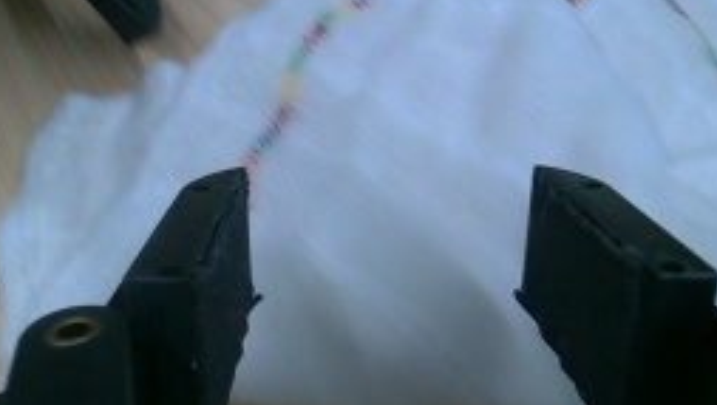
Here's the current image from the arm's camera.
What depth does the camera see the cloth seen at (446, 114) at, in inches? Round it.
6
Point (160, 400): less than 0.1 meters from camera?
yes
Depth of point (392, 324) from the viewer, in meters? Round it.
0.14
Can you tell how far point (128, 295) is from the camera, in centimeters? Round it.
7
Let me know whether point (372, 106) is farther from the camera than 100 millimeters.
yes
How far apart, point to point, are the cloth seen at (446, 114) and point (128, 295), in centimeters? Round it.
11
